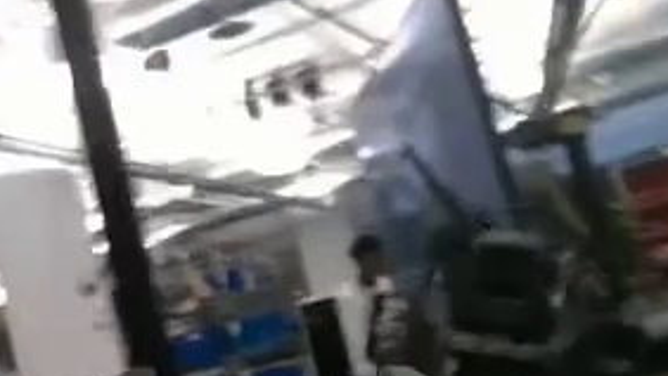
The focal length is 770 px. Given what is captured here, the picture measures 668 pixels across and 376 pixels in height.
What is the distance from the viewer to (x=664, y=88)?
3.975 m

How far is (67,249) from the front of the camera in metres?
3.255

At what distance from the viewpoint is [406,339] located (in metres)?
0.580

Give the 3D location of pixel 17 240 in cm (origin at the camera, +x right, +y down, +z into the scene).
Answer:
(-136.8, 21.7, 315.4)

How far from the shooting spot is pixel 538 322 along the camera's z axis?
570 millimetres

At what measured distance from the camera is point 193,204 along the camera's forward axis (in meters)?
4.254

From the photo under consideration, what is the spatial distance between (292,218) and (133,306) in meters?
3.734

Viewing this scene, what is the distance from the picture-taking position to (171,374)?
30.47 inches

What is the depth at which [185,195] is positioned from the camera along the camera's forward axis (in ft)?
13.924

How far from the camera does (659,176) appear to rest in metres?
3.946

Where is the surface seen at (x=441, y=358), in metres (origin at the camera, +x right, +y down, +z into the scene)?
(0.075, 0.122, 0.561)

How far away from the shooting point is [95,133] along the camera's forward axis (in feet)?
2.525

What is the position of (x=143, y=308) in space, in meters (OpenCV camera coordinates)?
(-0.197, 0.124, 0.768)
